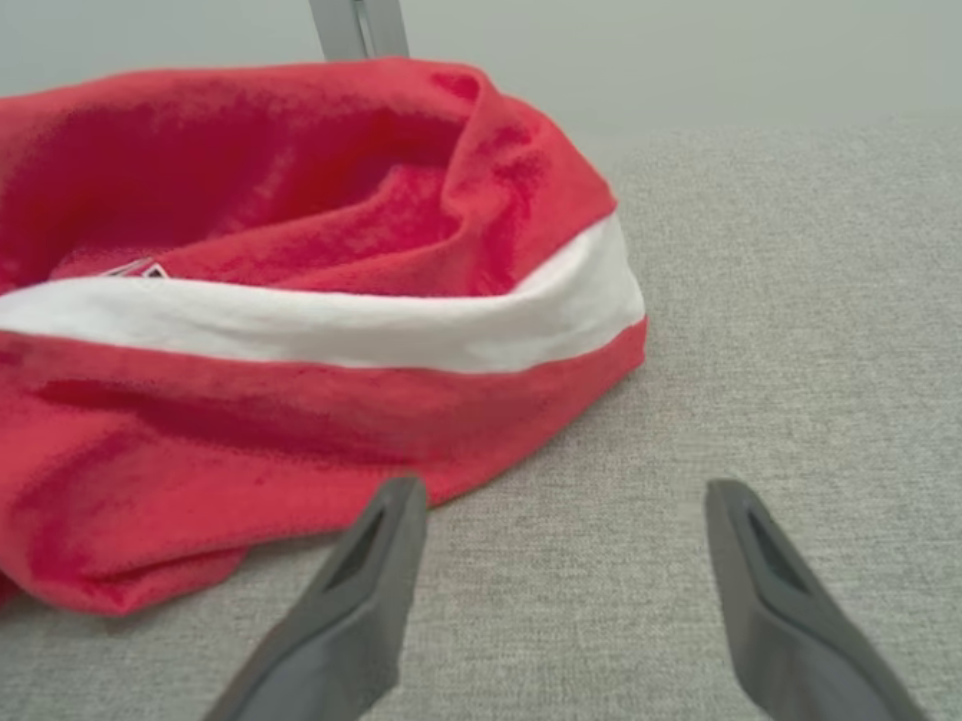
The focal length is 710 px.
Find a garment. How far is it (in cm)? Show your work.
Location: (250, 283)
Opposite edges: (168, 72), (260, 540)
Span in the image = √((260 − 168)² + (540 − 72)²) = 477 px
Real span ≈ 10.8 cm
Depth = focal length × real span / span in the image = 710 × 10.8 / 477 = 16.1 cm
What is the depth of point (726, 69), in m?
0.630
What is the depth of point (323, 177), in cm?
16.9
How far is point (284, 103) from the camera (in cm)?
15.9
